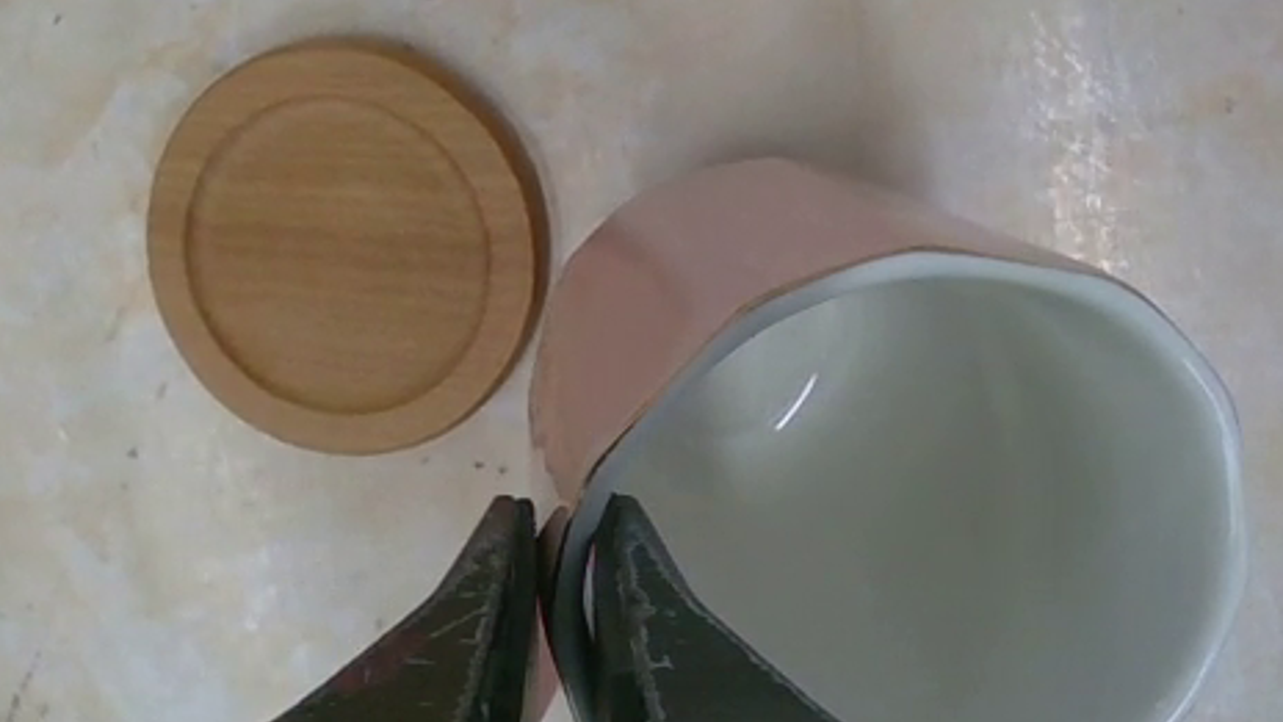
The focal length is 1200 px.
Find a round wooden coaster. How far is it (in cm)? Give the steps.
Position in the image: (347, 208)
Edge pixels: (347, 42), (347, 452)
Size in the image = 452 - 42 = 410 px
True size ≈ 8.9 cm
Distance from the camera = focal length * true size / size in the image = 1200 * 8.9 / 410 = 26.0 cm
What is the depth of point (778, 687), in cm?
8.8
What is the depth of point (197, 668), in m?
0.296
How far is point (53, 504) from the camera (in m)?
0.293
